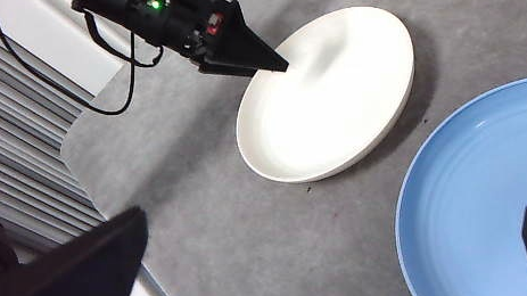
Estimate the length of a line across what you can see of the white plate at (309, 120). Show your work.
True span: about 19.8 cm
Edge pixels: (262, 175), (393, 15)
Apparent span = sqrt((393 - 262)^2 + (175 - 15)^2) = 207 px
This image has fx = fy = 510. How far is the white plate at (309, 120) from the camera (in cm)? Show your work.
Distance from the camera = focal length * true span / apparent span = 510 * 19.8 / 207 = 48.8 cm
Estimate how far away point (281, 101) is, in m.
0.546
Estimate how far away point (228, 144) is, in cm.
56.3
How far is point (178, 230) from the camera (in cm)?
52.5
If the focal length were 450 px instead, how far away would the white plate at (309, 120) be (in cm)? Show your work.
Distance from the camera = focal length * true span / apparent span = 450 * 19.8 / 207 = 43.0 cm
